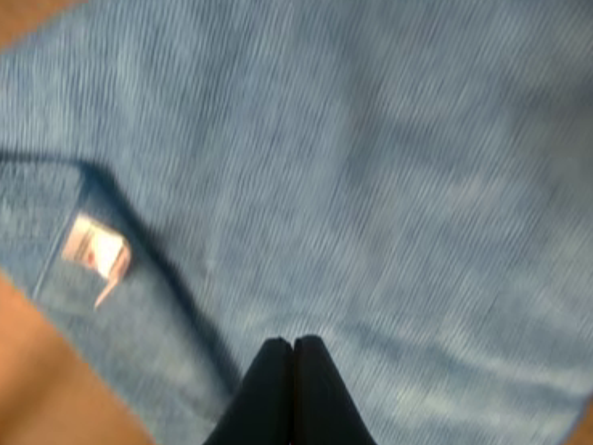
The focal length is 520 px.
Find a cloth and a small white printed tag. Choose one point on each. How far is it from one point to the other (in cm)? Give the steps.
Cloth: at (399, 135), depth ≈ 19.5 cm
Small white printed tag: at (95, 248), depth ≈ 22.8 cm
Difference in the image plane ≈ 13.4 cm
Depth difference = 22.8 − 19.5 = 3.3 cm
Straight-line distance = √(difference in the image plane² + depth difference²) = √(13.4² + 3.3²) = 13.8 cm
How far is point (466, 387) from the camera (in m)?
0.222
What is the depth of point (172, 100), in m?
0.203
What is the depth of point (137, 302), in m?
0.234
